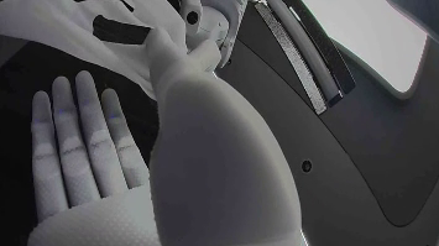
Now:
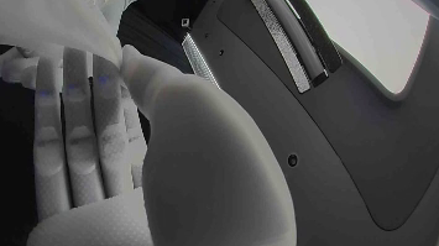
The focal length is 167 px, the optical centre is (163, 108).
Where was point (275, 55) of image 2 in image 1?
[284, 62]
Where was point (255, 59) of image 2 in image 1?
[264, 68]
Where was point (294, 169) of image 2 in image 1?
[308, 175]
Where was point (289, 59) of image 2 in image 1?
[306, 83]
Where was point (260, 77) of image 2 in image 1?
[270, 85]
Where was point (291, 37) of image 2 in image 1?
[307, 60]
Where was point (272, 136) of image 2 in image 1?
[285, 144]
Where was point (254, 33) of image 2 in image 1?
[261, 42]
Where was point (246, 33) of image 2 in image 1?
[254, 42]
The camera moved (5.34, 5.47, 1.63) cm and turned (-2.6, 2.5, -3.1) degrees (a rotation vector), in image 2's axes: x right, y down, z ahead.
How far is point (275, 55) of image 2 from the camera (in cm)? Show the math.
Same point in image 1: (284, 62)
Lens distortion: too large to triangulate
Depth by eye ~ 137.9 cm
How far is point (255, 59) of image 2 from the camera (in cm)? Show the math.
Same point in image 1: (264, 68)
Lens distortion: too large to triangulate
Depth by eye ~ 157.5 cm
